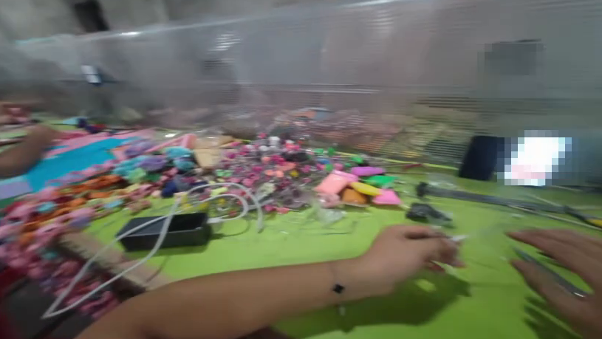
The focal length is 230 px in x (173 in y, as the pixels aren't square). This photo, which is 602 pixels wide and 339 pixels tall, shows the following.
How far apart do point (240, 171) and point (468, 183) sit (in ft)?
1.842

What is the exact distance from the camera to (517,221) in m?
0.449

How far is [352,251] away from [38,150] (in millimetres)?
1040

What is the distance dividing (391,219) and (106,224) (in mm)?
560

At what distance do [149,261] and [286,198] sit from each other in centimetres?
27.3

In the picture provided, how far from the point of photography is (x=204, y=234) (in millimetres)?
400

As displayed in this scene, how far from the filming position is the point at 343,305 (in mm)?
262

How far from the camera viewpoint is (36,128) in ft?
2.472

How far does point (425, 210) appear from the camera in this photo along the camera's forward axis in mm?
455

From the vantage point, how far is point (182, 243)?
0.396 metres

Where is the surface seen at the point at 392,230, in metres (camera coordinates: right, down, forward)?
(0.122, 0.107, 0.316)

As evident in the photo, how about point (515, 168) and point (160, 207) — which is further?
point (515, 168)

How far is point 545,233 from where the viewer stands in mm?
252

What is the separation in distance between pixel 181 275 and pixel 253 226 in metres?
0.141

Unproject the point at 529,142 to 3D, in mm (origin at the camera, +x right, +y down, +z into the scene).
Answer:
(586, -94, 602)

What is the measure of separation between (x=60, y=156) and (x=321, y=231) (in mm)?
1023

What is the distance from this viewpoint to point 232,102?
145.1cm

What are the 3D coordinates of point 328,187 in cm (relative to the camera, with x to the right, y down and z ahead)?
(6.1, 5.4, 52.3)

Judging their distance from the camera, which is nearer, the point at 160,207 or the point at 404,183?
the point at 160,207

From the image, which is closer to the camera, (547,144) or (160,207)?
(160,207)

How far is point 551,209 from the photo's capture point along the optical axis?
0.486m
